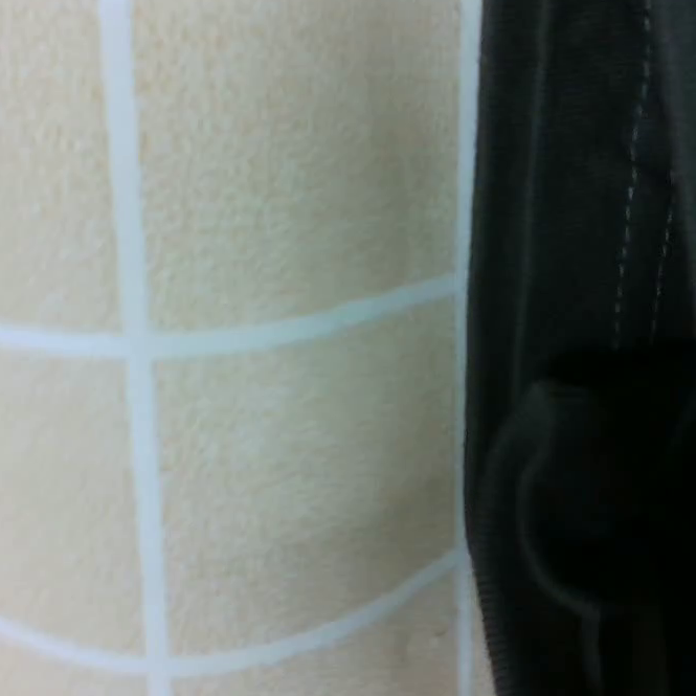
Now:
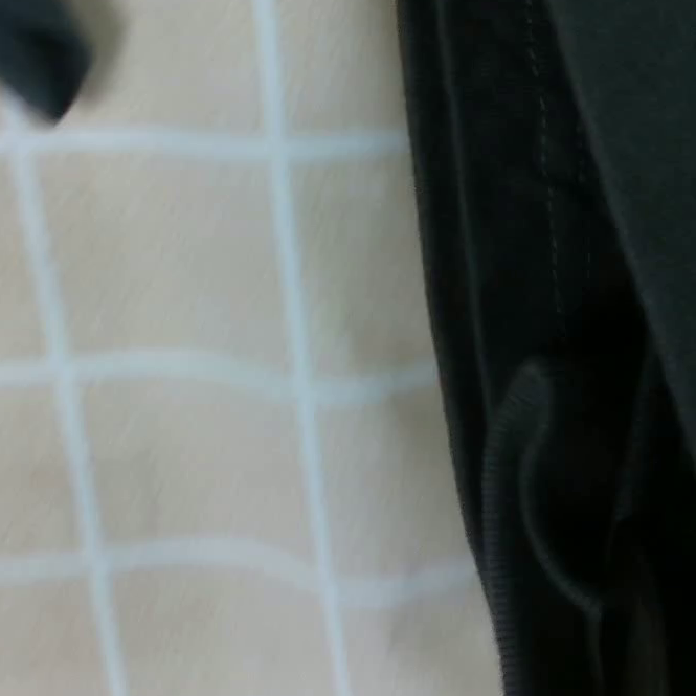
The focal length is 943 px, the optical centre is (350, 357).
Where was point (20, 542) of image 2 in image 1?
out of view
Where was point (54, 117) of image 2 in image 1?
out of view
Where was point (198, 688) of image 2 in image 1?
out of view
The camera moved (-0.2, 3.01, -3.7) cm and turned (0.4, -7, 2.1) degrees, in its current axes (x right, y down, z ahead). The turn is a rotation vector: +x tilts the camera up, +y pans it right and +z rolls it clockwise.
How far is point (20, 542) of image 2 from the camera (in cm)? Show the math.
Same point in image 1: out of view, so can't triangulate
Estimated depth ≈ 16.7 cm
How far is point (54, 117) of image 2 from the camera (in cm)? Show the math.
Same point in image 1: out of view, so can't triangulate
Estimated depth ≈ 14.0 cm
